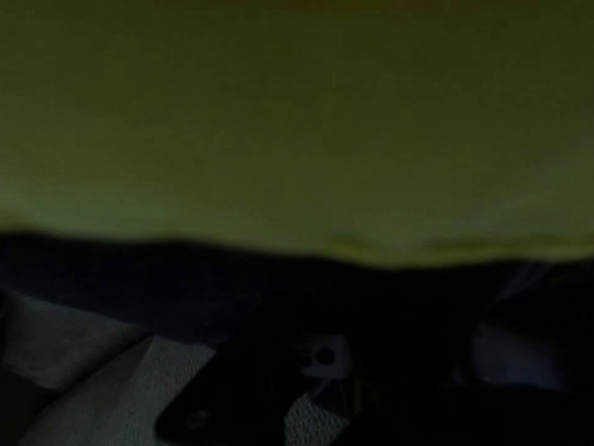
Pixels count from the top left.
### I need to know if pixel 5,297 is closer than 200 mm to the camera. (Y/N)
N

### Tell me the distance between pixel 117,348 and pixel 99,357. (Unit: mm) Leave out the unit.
27

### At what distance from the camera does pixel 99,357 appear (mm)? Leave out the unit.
455

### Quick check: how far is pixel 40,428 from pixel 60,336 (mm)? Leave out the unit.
82

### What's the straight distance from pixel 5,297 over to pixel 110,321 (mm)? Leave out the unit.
83

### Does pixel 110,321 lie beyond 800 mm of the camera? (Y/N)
N

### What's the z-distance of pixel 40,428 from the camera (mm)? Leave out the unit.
433

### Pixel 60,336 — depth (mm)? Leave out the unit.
442

